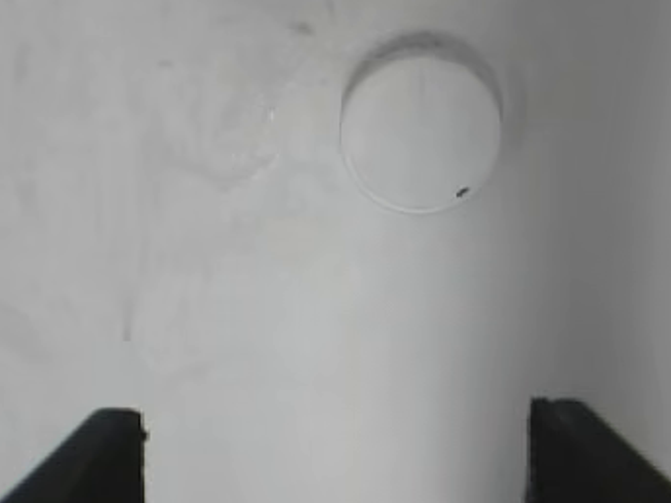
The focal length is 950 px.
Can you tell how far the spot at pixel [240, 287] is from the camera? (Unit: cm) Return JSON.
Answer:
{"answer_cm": 25.5}
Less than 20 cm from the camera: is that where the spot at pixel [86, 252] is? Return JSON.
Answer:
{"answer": false}
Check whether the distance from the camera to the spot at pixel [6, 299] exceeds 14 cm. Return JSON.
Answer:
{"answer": true}
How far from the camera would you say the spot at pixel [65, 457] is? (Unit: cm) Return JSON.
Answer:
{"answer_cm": 10.1}
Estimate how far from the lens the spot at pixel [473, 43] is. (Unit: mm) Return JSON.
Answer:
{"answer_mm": 225}
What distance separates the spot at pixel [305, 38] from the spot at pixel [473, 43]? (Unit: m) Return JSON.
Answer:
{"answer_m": 0.040}
